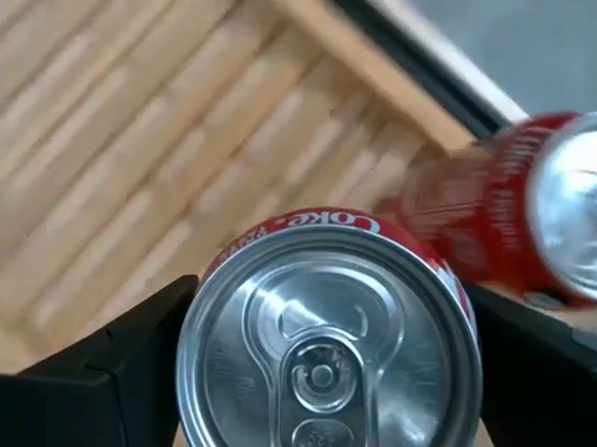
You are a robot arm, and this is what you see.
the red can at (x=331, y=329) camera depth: 0.076 metres.
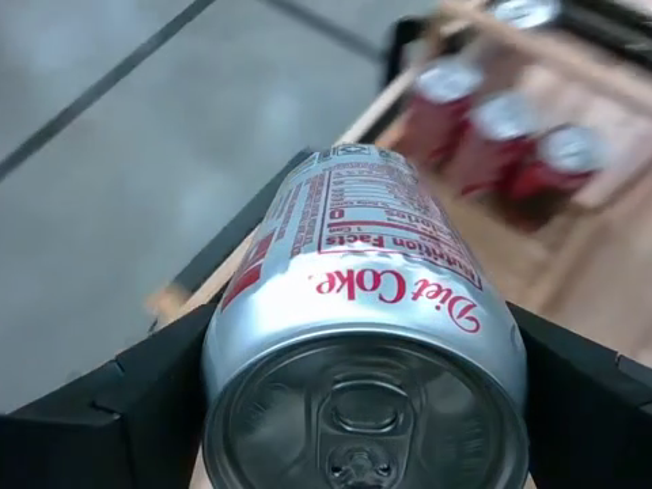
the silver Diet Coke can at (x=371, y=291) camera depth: 0.073 metres.
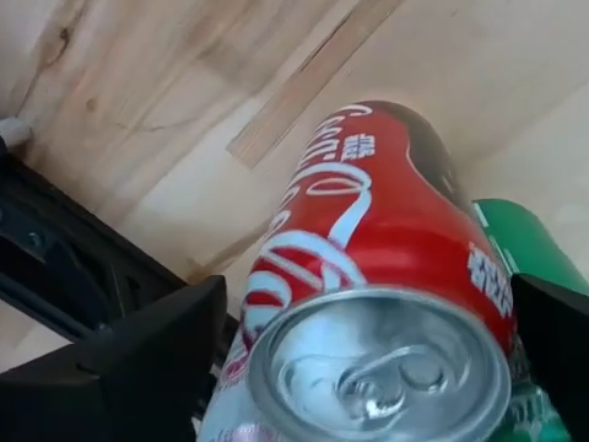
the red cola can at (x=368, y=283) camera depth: 0.073 metres.
